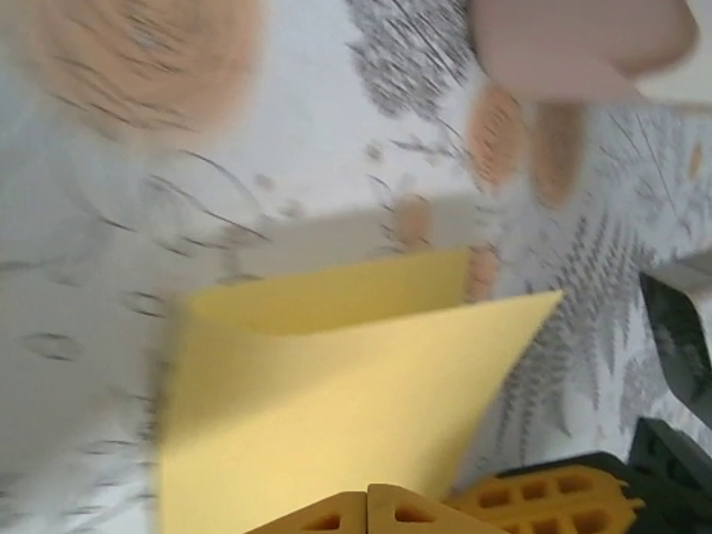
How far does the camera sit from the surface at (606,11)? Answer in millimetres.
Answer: Estimated at 124 millimetres.
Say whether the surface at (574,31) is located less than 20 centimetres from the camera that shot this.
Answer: yes
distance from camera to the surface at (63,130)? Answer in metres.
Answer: Roughly 0.085 metres.
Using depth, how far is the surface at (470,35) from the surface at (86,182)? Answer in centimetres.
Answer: 10.4 centimetres
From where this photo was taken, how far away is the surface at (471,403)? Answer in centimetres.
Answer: Its depth is about 17.4 centimetres.
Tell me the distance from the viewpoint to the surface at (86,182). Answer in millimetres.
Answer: Approximately 88 millimetres.
